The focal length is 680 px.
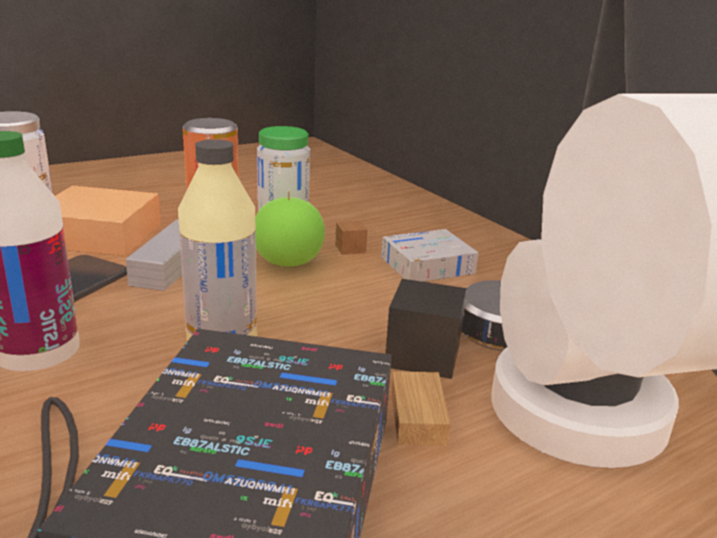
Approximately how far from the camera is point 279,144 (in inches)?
30.19

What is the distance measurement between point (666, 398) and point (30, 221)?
1.613ft

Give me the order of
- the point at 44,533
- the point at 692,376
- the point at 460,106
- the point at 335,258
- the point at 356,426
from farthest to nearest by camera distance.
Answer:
the point at 460,106 > the point at 335,258 > the point at 692,376 > the point at 356,426 > the point at 44,533

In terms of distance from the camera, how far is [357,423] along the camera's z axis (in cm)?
42.2

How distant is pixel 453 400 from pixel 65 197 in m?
0.534

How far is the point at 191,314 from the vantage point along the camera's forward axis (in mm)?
585

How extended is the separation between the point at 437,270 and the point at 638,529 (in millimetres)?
366

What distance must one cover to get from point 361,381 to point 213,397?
0.098 m

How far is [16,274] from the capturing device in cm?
52.4

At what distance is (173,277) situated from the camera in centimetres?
71.1

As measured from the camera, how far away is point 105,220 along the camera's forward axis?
755mm

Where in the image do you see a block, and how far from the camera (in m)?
(425, 326), 0.564 m

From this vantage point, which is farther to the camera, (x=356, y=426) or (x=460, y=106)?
(x=460, y=106)

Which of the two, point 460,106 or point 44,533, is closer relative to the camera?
point 44,533

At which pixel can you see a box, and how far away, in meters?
[429, 255], 0.745 meters

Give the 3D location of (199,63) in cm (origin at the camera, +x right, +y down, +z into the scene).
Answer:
(-26.2, -33.9, 112.8)

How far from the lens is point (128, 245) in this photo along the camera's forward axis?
0.775m

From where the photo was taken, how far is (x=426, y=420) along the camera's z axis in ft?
1.623

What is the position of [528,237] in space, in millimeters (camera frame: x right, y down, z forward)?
(218, -41, 878)
